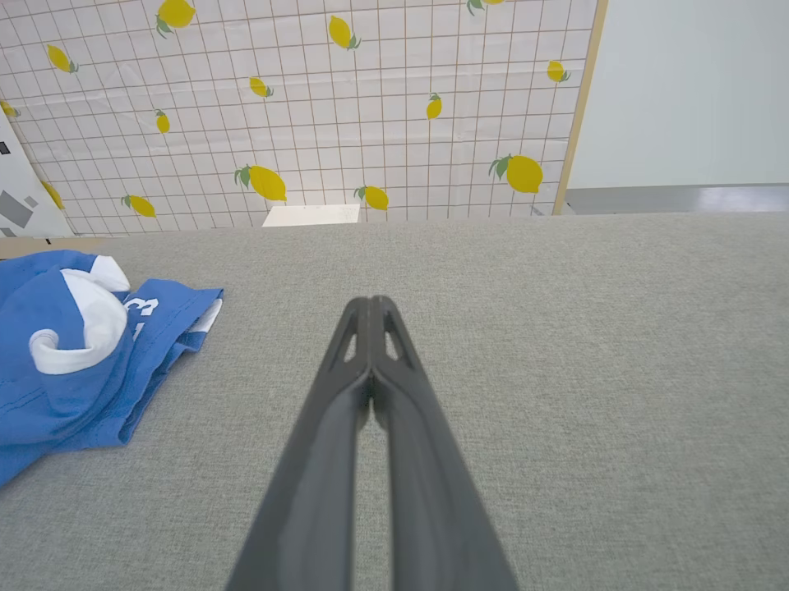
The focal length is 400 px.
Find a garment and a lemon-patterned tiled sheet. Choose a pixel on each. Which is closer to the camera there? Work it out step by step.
Garment: at (39, 351), depth ≈ 22.2 cm
Lemon-patterned tiled sheet: at (204, 112), depth ≈ 85.9 cm
Compare the depths: 22.2 < 85.9
Closer: garment
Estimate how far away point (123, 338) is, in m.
0.264
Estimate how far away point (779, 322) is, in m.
0.271
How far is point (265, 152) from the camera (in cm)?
90.5
